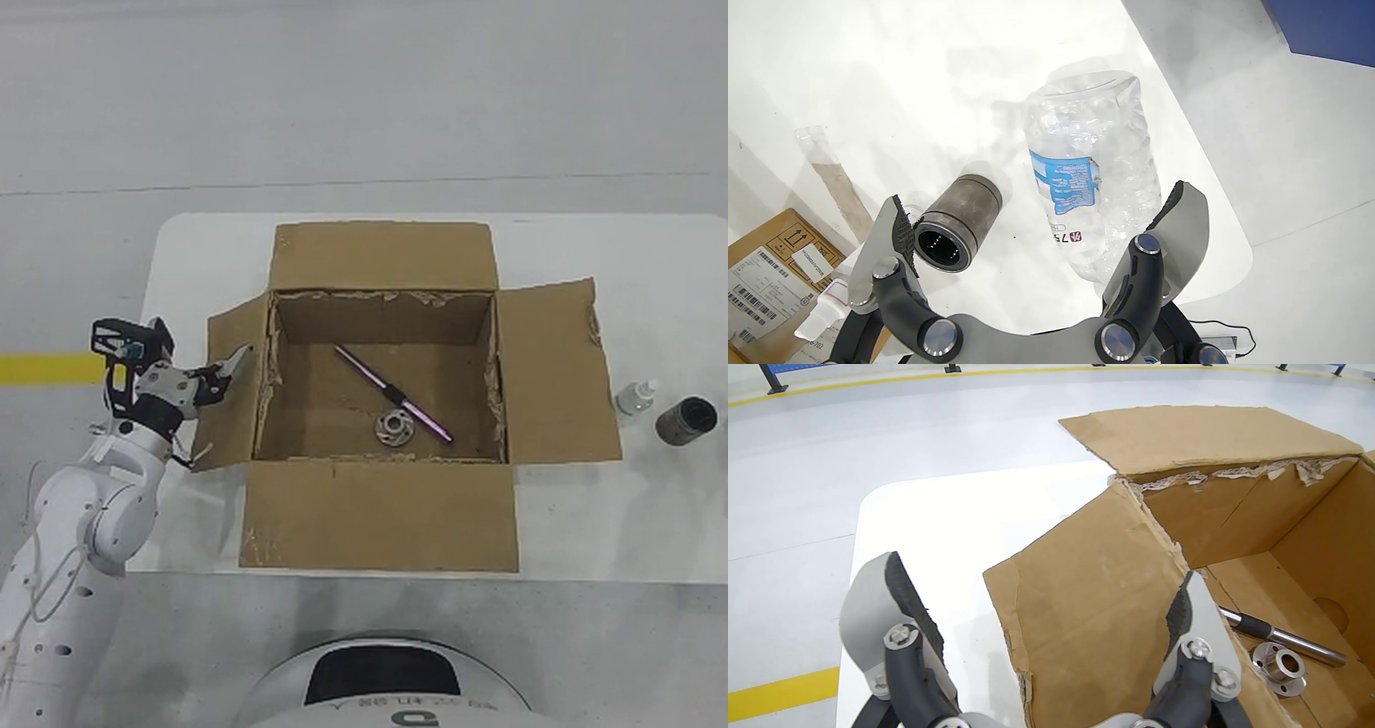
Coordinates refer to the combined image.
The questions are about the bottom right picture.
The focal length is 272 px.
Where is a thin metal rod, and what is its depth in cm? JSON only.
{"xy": [1283, 639], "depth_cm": 27.6}
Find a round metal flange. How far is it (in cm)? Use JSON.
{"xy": [1281, 667], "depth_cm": 24.9}
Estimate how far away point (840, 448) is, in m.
1.474
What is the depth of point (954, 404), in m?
1.868
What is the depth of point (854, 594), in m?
0.087
